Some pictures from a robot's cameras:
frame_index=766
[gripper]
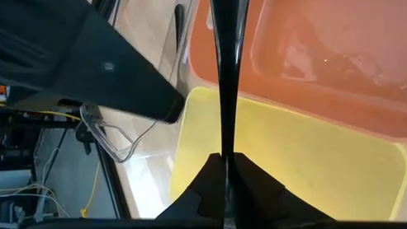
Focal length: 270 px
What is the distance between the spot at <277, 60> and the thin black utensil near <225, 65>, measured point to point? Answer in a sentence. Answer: They're about 20.0 centimetres apart.
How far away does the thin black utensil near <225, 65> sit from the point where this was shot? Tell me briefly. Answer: Looks like 8.2 centimetres.
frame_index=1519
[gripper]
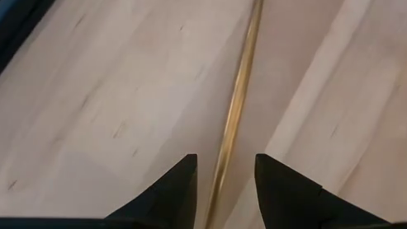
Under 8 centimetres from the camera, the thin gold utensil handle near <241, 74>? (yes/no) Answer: No
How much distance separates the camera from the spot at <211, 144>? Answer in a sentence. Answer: It's 14.0 centimetres away.
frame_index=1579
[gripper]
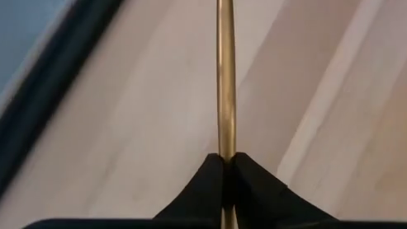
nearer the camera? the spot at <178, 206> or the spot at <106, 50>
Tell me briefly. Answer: The spot at <178, 206>.
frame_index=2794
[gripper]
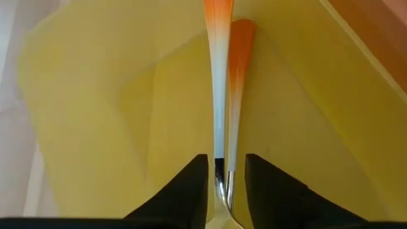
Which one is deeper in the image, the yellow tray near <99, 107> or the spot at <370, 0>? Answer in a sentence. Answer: The yellow tray near <99, 107> is further.
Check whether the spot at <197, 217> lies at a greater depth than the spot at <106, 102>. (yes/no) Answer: No
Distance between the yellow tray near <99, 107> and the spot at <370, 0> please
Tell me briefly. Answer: Looks like 18.2 centimetres.
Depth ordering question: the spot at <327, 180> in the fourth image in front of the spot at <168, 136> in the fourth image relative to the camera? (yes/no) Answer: Yes
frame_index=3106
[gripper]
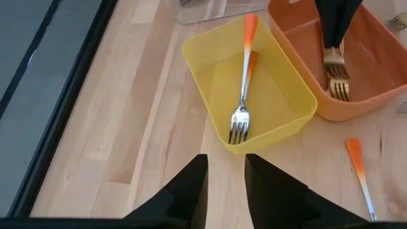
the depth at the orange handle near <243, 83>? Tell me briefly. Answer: Somewhere near 38.2 centimetres.
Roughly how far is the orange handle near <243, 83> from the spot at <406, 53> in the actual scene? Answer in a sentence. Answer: The distance is about 21.3 centimetres.
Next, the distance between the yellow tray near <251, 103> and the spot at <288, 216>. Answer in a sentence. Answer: It comes to 35.1 centimetres.
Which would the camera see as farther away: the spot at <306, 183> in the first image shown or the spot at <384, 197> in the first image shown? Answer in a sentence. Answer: The spot at <306, 183> in the first image shown is the farther one.
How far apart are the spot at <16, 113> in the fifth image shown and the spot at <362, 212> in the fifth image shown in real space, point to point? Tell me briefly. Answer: Estimated: 184.9 centimetres.
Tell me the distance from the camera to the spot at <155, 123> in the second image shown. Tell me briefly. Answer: About 14.1 centimetres.
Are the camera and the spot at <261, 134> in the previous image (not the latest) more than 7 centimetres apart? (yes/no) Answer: Yes
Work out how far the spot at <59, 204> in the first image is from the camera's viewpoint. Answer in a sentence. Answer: The spot at <59, 204> in the first image sits about 348.2 centimetres away.
